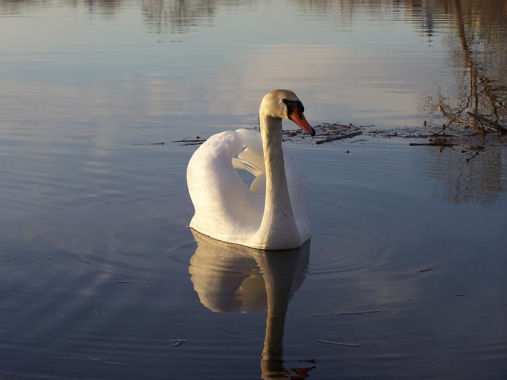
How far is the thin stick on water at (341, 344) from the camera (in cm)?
1021.4
